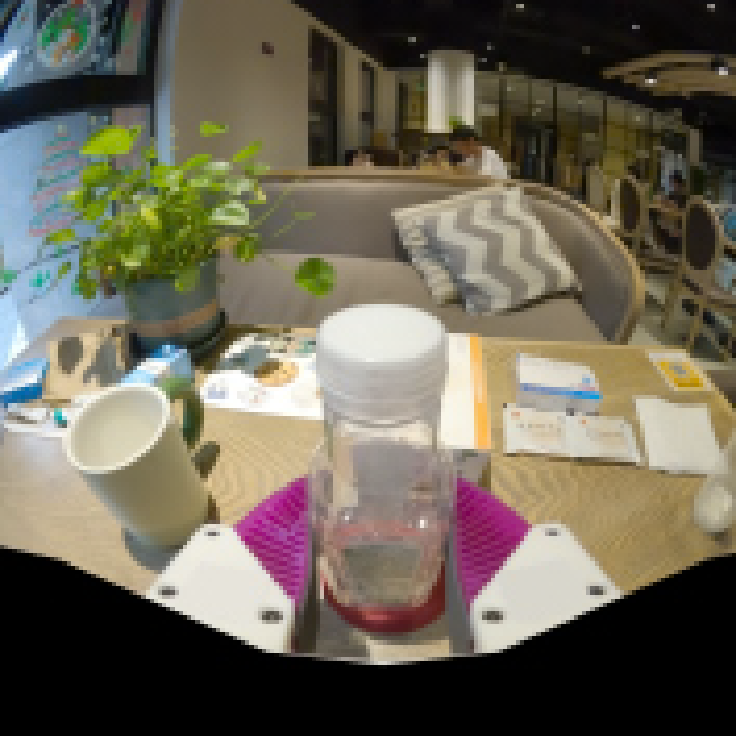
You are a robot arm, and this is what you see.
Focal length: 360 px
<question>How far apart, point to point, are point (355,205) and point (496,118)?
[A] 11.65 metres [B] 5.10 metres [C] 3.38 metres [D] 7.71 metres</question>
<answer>B</answer>
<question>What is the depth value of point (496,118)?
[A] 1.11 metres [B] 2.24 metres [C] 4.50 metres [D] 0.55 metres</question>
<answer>C</answer>
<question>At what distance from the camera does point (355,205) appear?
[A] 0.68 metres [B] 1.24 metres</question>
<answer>B</answer>
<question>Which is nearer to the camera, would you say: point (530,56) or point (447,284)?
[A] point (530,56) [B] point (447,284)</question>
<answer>B</answer>
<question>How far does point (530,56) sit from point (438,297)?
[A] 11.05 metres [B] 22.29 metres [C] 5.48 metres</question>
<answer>C</answer>
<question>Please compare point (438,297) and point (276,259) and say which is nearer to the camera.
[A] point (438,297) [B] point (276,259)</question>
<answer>A</answer>
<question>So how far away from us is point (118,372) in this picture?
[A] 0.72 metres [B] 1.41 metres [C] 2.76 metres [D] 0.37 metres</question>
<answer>D</answer>
